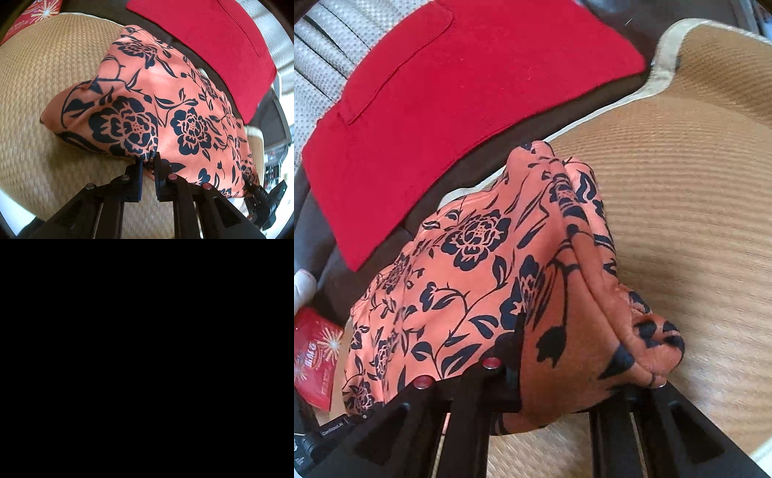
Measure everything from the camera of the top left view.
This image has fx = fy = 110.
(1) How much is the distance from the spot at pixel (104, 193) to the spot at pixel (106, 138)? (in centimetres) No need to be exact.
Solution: It's about 5 centimetres.
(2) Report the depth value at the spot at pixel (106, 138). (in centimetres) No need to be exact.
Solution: That's 9 centimetres.
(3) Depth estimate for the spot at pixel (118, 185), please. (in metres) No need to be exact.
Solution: Maybe 0.07 metres.
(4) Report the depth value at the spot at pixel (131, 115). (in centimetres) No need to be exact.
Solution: Approximately 10 centimetres.
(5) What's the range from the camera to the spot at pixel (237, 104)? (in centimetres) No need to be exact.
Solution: That's 47 centimetres.
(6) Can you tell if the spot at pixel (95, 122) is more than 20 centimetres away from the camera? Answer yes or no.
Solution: no
